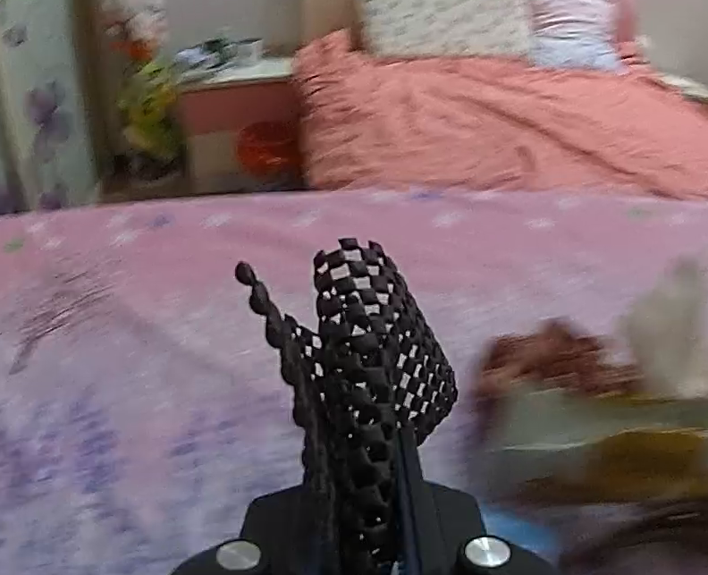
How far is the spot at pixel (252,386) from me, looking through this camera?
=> 0.286 m
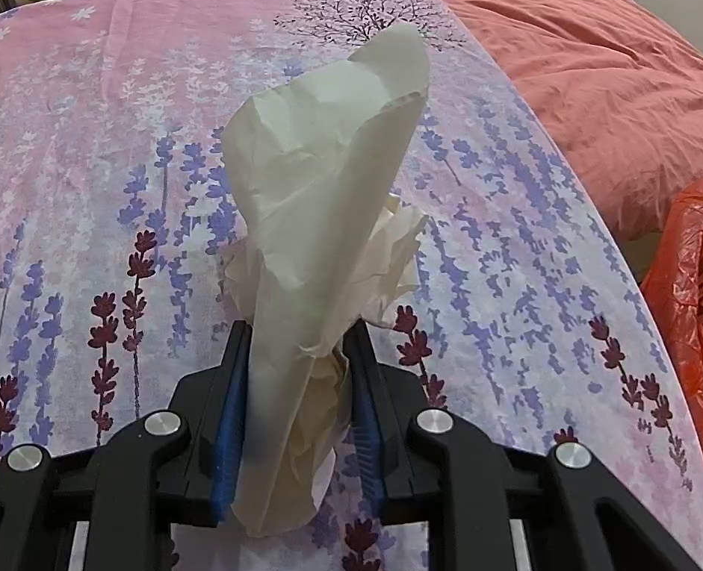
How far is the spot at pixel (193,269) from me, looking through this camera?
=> 0.141 m
